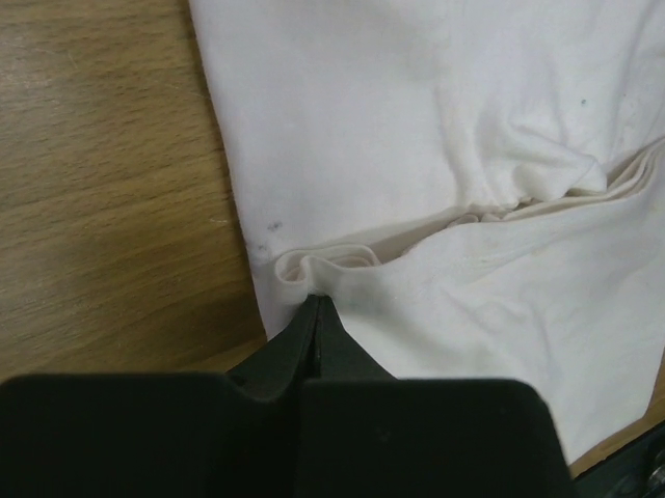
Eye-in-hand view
Q: Depth reading at pixel column 97, row 20?
[1] 1.1 inches
[2] 2.1 inches
[3] 0.6 inches
[4] 4.0 inches
A: 4
Q: How far off is pixel column 501, row 236 from whoever took this picture?
[1] 6.4 inches
[2] 22.9 inches
[3] 12.1 inches
A: 1
Q: Is pixel column 395, row 17 nearer the camera than pixel column 314, row 221, or is it the reverse?
[1] pixel column 395, row 17
[2] pixel column 314, row 221
A: 1
Q: I'm wondering how far pixel column 575, row 475 is from pixel column 97, row 20.
[1] 16.1 inches
[2] 31.5 inches
A: 1
Q: Between pixel column 501, row 236 and pixel column 314, row 221, how far is it?
[1] 1.7 inches
[2] 3.0 inches
A: 2
Q: For this image, is pixel column 575, row 475 less than 6.1 inches away from the camera?
[1] Yes
[2] No
A: 2
